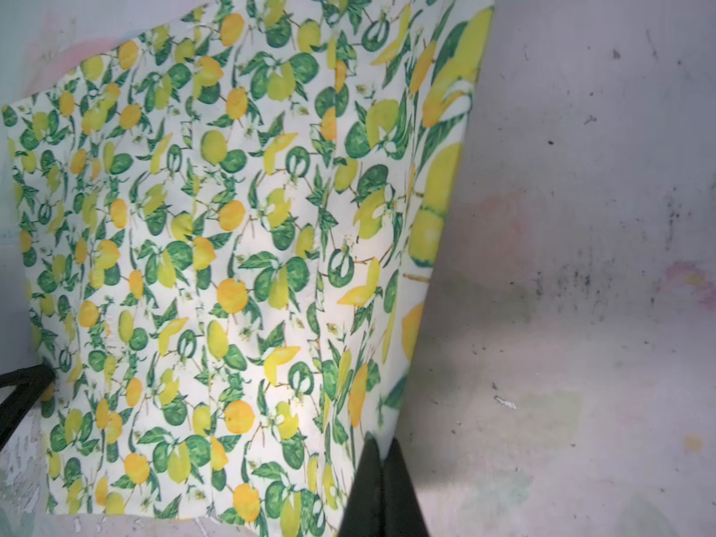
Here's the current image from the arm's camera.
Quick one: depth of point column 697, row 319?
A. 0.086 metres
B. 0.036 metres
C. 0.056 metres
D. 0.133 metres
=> D. 0.133 metres
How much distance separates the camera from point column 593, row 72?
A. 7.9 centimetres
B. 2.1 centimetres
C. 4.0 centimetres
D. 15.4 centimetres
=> D. 15.4 centimetres
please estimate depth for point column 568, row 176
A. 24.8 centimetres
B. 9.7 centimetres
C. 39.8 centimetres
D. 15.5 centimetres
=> D. 15.5 centimetres
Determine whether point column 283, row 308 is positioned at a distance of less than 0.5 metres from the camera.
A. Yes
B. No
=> A. Yes
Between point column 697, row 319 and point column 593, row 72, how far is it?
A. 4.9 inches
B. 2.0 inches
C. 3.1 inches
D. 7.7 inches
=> A. 4.9 inches
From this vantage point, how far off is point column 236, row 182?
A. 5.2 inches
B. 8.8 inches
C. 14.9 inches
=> B. 8.8 inches
